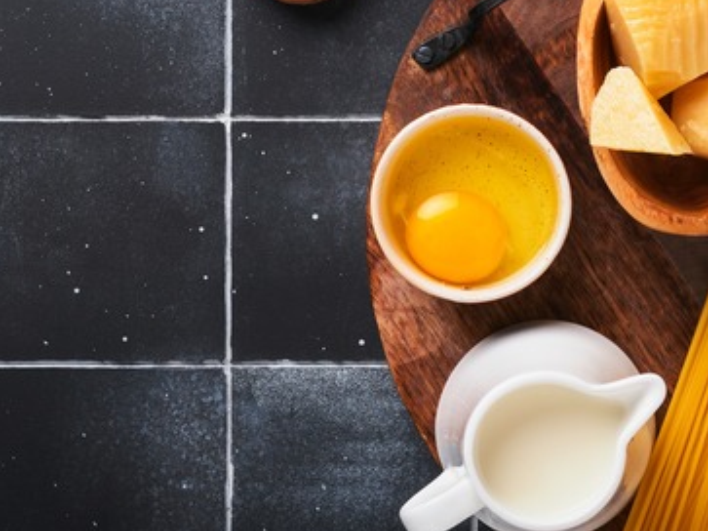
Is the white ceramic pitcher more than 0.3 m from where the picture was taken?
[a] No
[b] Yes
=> [b] Yes
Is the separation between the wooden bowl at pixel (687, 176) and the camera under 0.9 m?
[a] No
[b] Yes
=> [b] Yes
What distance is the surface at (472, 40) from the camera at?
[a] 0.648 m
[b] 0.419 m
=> [a] 0.648 m
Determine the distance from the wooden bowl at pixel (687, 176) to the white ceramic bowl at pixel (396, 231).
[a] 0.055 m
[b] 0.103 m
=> [b] 0.103 m
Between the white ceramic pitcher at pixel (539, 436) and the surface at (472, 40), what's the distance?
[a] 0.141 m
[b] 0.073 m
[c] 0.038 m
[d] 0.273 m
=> [a] 0.141 m
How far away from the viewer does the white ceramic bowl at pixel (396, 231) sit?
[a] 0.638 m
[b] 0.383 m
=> [a] 0.638 m
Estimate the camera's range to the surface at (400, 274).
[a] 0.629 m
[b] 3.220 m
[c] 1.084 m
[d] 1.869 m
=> [a] 0.629 m
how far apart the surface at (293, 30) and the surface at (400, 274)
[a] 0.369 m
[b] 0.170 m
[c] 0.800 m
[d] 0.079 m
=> [b] 0.170 m
